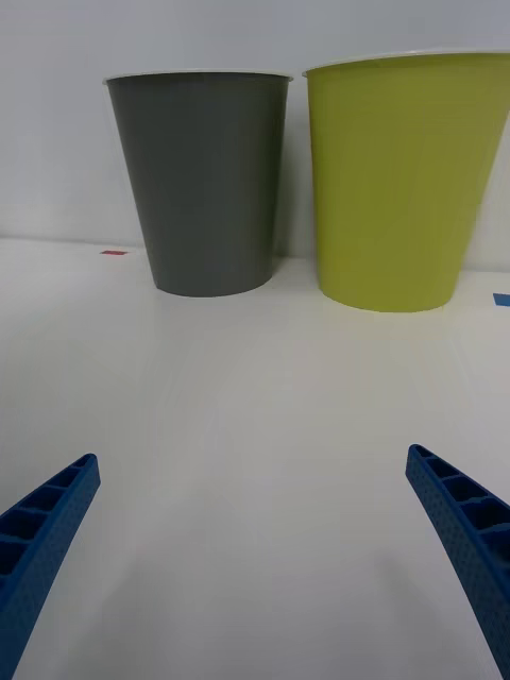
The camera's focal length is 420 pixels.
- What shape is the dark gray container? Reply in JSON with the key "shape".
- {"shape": "round tapered bucket, wider at the top"}
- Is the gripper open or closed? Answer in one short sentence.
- The gripper is open.
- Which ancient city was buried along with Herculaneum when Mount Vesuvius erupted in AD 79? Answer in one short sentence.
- The city of Pompeii was buried in that eruption.
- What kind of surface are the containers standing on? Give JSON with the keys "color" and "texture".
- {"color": "white", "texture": "smooth"}
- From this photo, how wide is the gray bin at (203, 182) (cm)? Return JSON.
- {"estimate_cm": 17.0}
